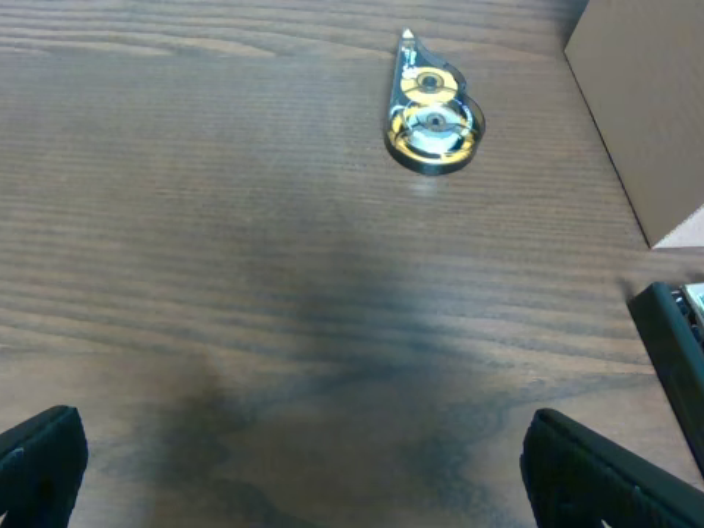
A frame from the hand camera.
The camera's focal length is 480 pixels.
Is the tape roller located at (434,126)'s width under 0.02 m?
Nope
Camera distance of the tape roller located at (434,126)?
Approx. 22.8 cm
